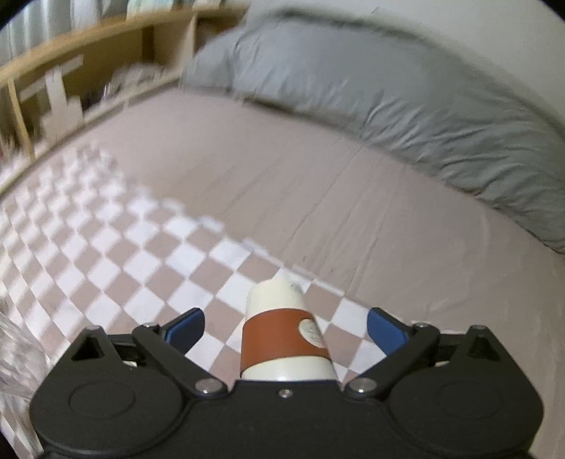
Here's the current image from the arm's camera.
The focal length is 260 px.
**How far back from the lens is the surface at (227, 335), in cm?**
25

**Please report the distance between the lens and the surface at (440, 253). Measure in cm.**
47

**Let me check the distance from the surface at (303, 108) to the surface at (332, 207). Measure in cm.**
38

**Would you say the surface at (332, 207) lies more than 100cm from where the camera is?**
nope

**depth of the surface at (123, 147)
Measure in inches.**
20

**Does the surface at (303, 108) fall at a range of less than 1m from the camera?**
yep

